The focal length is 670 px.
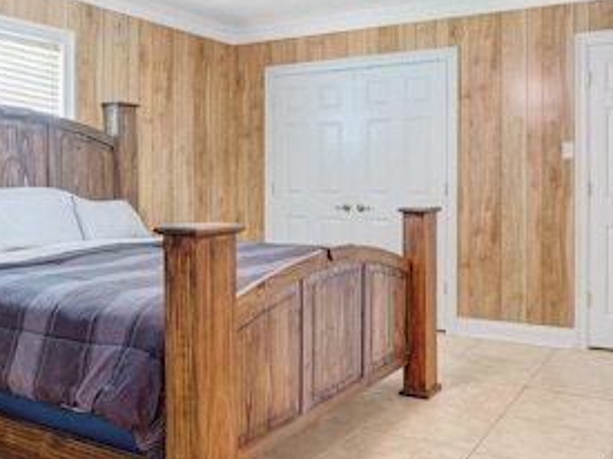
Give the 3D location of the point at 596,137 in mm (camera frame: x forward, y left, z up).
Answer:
(4722, -2003, 650)

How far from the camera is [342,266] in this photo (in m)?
2.95

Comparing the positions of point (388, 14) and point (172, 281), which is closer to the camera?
point (172, 281)

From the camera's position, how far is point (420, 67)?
5.27 meters

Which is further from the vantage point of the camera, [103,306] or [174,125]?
[174,125]

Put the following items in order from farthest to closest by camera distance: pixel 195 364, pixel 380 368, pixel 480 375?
pixel 480 375 > pixel 380 368 > pixel 195 364

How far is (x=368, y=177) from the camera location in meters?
5.57

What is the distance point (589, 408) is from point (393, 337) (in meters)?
1.04

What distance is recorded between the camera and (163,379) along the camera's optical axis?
2018 millimetres

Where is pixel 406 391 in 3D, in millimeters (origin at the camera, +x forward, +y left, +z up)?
(3677, -532, -865)

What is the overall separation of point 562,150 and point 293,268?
304 cm

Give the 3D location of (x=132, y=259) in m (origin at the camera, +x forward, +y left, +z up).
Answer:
(3.25, 0.86, -0.14)

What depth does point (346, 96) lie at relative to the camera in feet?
18.4

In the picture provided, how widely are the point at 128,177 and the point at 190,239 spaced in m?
3.11

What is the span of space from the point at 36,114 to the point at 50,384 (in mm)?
2472

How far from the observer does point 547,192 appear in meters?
4.87

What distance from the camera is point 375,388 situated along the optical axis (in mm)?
3825

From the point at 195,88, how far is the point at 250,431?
3991 millimetres

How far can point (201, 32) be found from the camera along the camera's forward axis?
5682 millimetres

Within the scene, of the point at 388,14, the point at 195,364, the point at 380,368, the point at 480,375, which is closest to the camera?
the point at 195,364

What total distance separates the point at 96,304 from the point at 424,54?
12.4 ft

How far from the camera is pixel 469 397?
12.0ft

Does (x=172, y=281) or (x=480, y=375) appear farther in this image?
(x=480, y=375)
